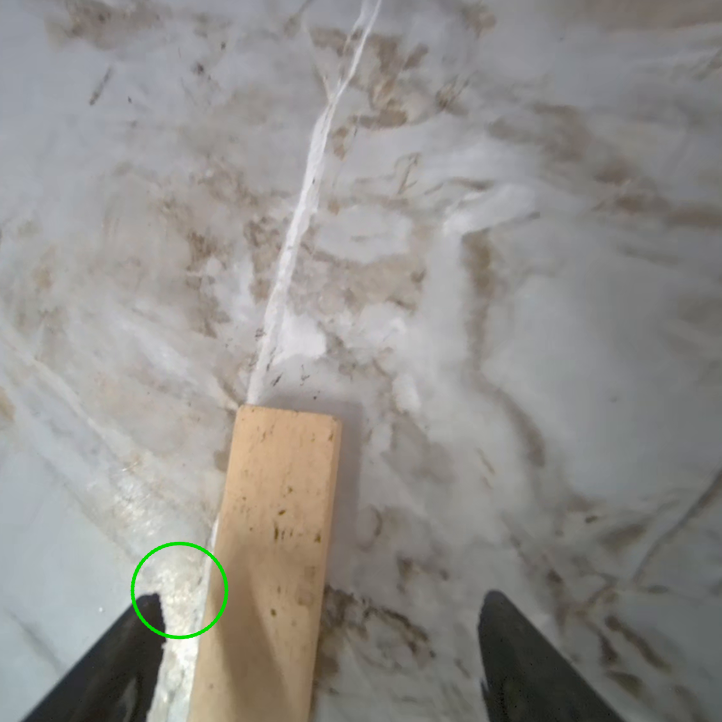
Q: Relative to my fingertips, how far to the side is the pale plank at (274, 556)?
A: Left 1.3 centimetres
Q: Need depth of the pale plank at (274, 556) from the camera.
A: Around 11.4 centimetres
